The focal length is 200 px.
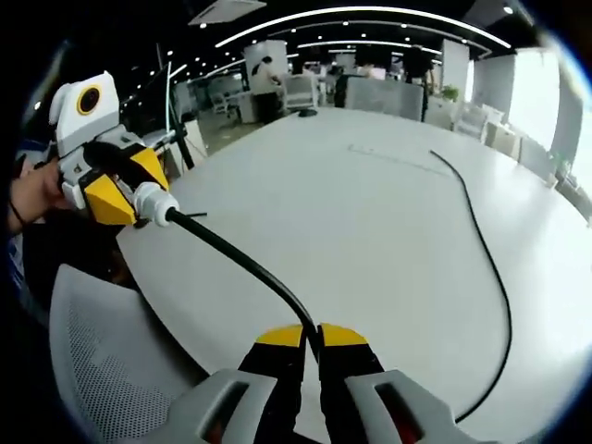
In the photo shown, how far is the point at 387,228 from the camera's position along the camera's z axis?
0.963 feet

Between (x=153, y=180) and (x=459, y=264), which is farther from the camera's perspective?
(x=459, y=264)

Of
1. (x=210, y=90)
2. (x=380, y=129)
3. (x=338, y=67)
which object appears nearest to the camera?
(x=380, y=129)

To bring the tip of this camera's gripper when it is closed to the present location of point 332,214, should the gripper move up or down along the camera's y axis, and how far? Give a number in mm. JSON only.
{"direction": "up", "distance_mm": 88}

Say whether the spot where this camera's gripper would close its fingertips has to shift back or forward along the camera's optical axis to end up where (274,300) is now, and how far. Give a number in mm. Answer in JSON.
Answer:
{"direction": "forward", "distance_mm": 101}

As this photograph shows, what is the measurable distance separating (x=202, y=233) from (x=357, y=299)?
18.9 centimetres

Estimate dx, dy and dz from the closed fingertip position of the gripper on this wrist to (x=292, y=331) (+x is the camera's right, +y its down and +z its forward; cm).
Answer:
(-1.0, -1.0, -3.5)

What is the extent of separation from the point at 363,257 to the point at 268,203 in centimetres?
20.4

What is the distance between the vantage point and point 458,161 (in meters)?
0.461

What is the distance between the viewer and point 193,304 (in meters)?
0.225

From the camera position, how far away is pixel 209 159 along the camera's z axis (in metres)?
0.584

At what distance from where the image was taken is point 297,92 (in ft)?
7.446

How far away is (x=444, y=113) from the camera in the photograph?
6.736 feet

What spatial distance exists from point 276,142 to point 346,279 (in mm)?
529

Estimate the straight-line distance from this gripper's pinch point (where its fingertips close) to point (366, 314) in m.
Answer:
0.108

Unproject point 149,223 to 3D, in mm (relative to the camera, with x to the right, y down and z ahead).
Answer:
(-382, -15, 371)

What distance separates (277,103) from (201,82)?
8.980 ft

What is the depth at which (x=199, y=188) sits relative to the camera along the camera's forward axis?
44.8 cm

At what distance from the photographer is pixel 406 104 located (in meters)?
0.788

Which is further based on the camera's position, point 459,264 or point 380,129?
point 380,129

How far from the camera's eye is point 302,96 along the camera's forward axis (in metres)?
2.294

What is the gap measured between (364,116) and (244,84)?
4873 mm

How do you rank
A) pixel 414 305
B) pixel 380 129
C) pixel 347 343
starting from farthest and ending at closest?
pixel 380 129, pixel 414 305, pixel 347 343

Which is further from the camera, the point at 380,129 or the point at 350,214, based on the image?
the point at 380,129

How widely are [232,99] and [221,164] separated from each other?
416.9 centimetres

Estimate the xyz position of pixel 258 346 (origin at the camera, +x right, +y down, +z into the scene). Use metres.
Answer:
(-0.021, 0.052, 0.075)

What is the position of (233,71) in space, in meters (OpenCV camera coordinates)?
(-1.862, -4.134, 3.624)
